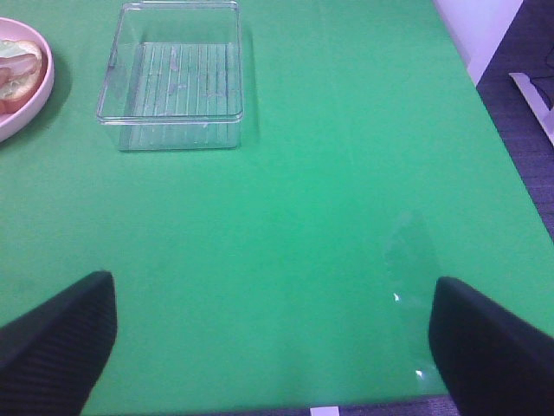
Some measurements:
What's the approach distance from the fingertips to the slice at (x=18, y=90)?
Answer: The forward distance from the fingertips along the gripper's pointing direction to the slice at (x=18, y=90) is 0.347 m.
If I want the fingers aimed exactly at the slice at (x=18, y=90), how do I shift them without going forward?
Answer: The alignment correction needed for the slice at (x=18, y=90) in the end effector's frame is 0.250 m left and 0.012 m up.
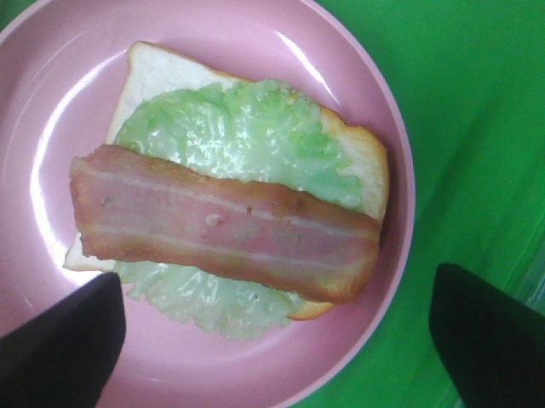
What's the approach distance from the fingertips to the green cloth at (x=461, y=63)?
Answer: The forward distance from the fingertips along the gripper's pointing direction to the green cloth at (x=461, y=63) is 0.127 m.
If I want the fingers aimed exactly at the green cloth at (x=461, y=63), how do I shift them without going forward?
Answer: The alignment correction needed for the green cloth at (x=461, y=63) in the end effector's frame is 0.100 m right and 0.054 m up.
